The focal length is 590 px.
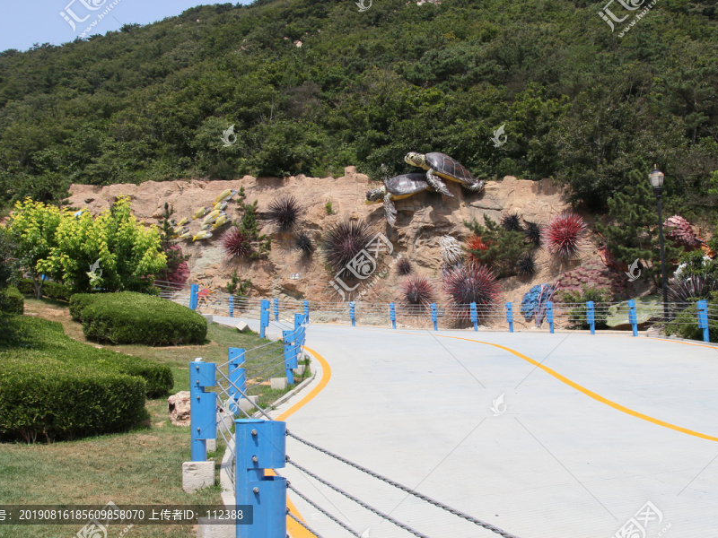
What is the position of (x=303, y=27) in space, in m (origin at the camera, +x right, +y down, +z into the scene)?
(-6.46, -28.35, 69.51)

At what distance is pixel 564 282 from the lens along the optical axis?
2687cm

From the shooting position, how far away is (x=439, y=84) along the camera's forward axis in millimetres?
44187

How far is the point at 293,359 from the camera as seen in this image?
11882 mm

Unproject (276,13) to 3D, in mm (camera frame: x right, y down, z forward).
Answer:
(-10330, -32159, 74739)

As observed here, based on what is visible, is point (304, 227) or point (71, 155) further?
point (71, 155)

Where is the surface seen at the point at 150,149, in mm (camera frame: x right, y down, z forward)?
(-15597, -8962, 44482)

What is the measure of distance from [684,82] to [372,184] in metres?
17.6

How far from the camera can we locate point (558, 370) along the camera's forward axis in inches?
486

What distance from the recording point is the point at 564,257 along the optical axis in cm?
2815

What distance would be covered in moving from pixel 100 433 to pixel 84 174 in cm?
3828

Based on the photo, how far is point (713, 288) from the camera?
780 inches

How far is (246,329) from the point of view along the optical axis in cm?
2222

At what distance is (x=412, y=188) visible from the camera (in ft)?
102

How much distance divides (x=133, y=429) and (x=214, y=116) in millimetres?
39023

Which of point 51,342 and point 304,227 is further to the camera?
point 304,227

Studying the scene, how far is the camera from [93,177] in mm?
41576

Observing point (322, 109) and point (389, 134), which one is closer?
point (389, 134)

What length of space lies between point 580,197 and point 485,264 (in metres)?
5.80

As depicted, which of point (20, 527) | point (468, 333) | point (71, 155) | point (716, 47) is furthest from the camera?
point (71, 155)

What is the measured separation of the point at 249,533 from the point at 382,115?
33.1 metres

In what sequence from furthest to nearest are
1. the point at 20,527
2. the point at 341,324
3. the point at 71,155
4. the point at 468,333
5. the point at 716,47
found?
the point at 71,155
the point at 716,47
the point at 341,324
the point at 468,333
the point at 20,527

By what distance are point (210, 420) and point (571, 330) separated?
64.1 ft
